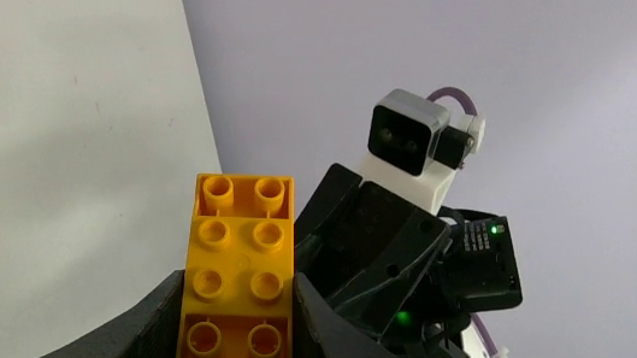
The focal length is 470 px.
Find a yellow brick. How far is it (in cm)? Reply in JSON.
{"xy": [240, 274], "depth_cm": 13.4}
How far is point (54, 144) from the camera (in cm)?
45.3
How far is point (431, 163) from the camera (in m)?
0.300
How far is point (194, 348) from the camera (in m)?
0.121
